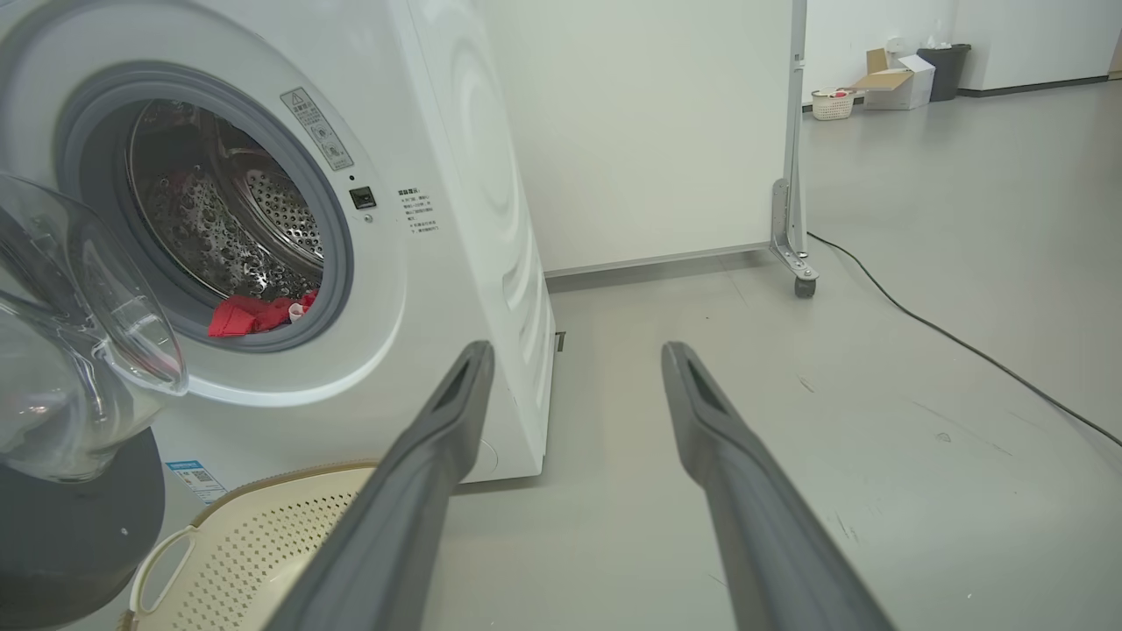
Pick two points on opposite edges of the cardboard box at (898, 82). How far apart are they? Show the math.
Real span ≈ 33.3 cm
Endpoints: (863, 77), (931, 88)
Span in pixels = √((931 − 863)² + (88 − 77)²) = 69 px
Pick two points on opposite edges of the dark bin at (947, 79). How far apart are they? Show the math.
Real span ≈ 24.9 cm
Endpoints: (943, 49), (950, 99)
Span in pixels = √((950 − 943)² + (99 − 49)²) = 50 px
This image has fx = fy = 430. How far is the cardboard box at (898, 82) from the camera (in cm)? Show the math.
Distance = focal length × real span ÷ span in pixels = 430 × 33.3 ÷ 69 = 207.5 cm
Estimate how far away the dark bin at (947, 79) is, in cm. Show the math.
Distance = focal length × real span ÷ span in pixels = 430 × 24.9 ÷ 50 = 214.1 cm
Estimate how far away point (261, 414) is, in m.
0.579
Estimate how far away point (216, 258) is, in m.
0.559
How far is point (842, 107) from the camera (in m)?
2.332
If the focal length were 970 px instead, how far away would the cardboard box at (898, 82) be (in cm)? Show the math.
Distance = focal length × real span ÷ span in pixels = 970 × 33.3 ÷ 69 = 468.1 cm
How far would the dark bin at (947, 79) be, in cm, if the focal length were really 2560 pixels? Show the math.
Distance = focal length × real span ÷ span in pixels = 2560 × 24.9 ÷ 50 = 1274.9 cm
